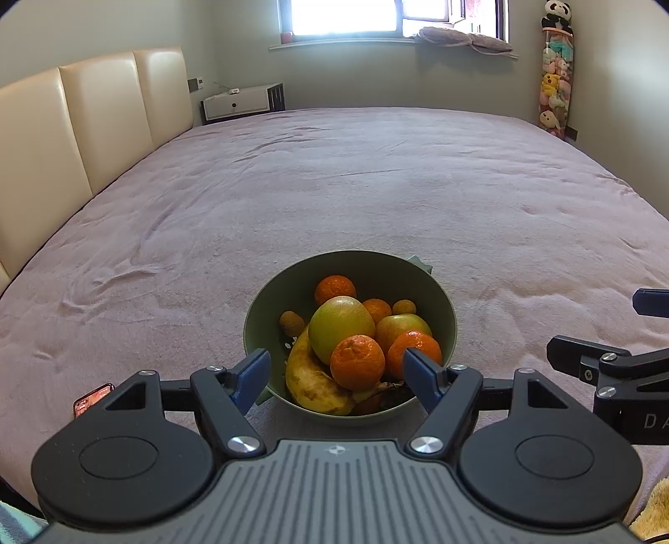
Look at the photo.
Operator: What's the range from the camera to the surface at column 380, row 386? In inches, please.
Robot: 9.4 in.
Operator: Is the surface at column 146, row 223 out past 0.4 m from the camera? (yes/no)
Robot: Yes.
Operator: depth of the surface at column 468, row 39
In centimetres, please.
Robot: 156.4 cm.
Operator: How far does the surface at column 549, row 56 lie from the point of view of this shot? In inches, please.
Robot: 58.2 in.
